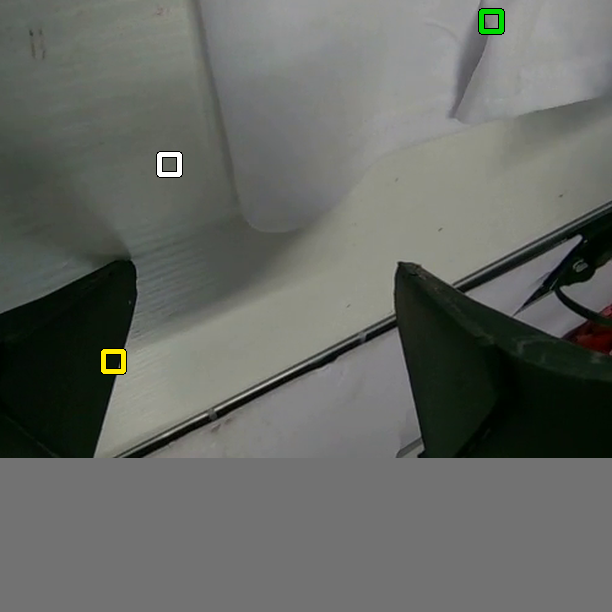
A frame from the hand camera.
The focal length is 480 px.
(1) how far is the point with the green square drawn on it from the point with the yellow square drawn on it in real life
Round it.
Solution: ~16 centimeters
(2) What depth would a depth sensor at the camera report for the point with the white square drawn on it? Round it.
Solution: ~13 centimeters
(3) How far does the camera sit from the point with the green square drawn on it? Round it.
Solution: ~16 centimeters
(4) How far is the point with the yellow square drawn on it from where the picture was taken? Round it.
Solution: ~13 centimeters
